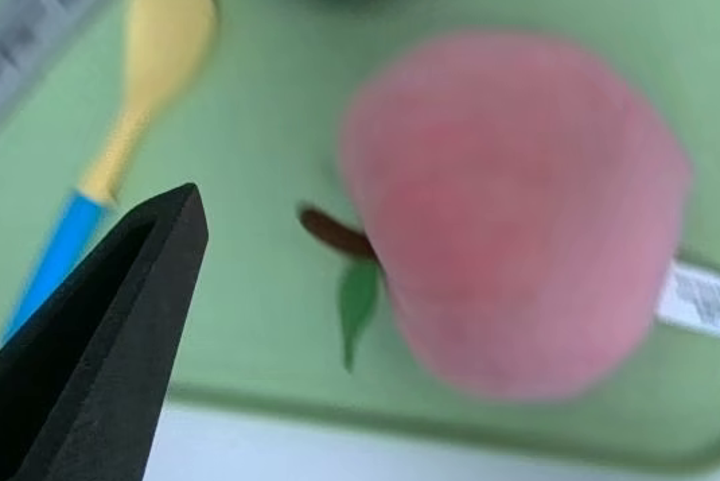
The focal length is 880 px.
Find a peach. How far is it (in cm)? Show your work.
Pixel: (518, 210)
Edge pixels: (468, 32), (593, 384)
Apparent span = √((593 − 468)² + (384 − 32)²) = 374 px
True span ≈ 11.8 cm
Distance from the camera = focal length × true span / apparent span = 880 × 11.8 / 374 = 27.8 cm
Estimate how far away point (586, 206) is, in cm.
26.4
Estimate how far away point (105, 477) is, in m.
0.088
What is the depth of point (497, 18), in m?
0.338
